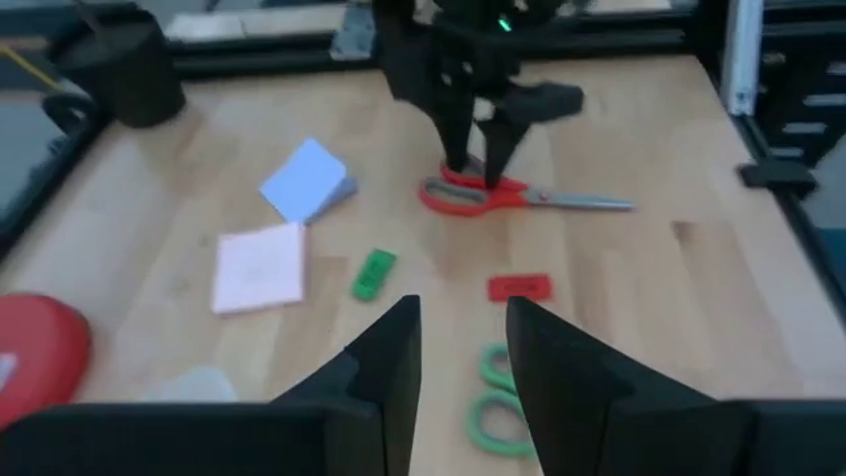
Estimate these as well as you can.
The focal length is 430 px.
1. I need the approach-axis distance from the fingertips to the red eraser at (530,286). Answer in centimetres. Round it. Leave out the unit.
21
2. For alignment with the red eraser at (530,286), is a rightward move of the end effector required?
yes
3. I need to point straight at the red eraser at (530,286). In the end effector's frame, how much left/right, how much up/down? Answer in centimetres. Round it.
7 to the right and 9 down
